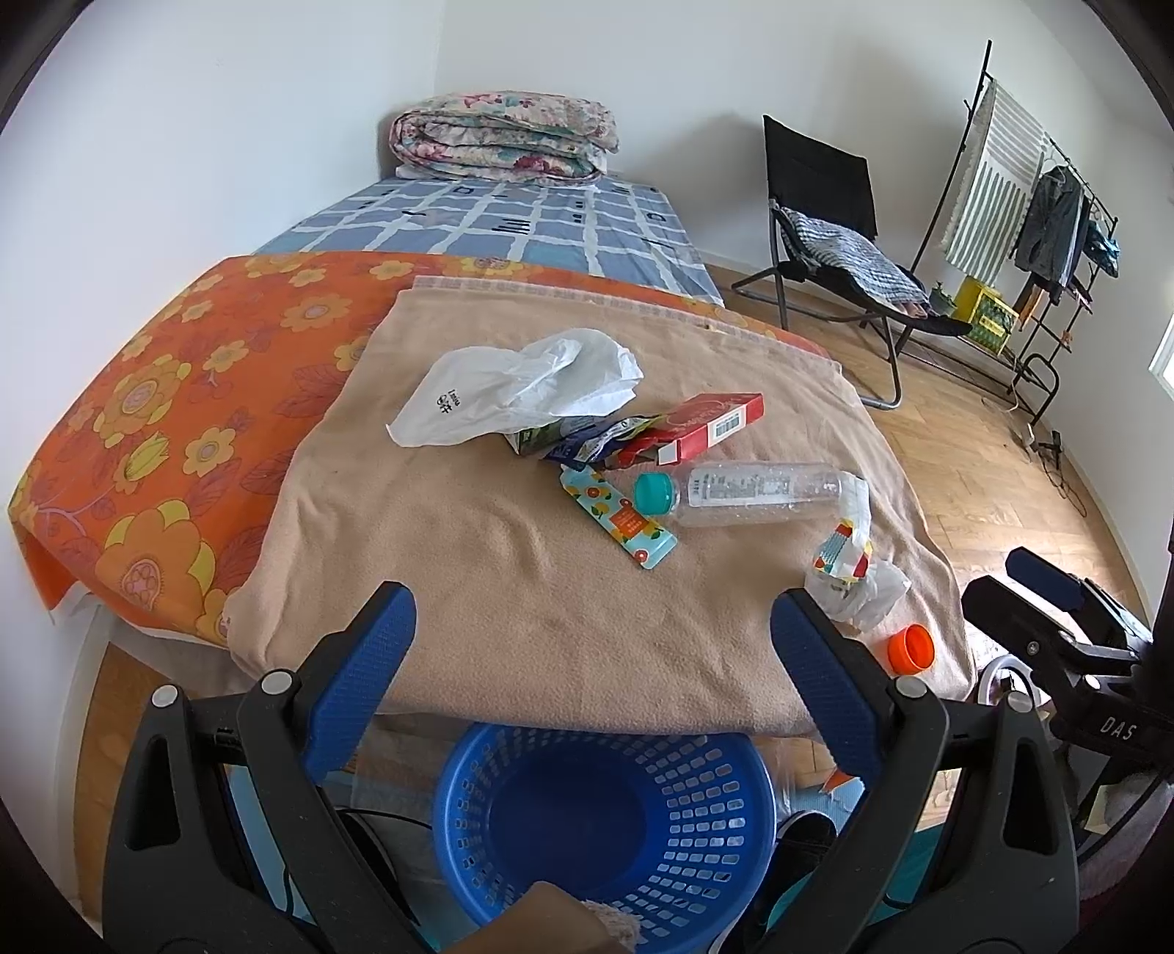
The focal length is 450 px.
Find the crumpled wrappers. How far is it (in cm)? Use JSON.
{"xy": [588, 441], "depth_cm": 34.8}
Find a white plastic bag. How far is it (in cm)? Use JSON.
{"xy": [514, 386], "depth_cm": 31.5}
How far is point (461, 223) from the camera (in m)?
0.879
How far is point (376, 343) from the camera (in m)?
0.448
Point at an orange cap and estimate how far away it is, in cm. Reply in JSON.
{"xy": [910, 650], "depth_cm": 29.8}
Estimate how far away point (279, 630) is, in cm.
23.5
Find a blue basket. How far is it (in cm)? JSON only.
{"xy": [602, 823], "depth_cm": 41.1}
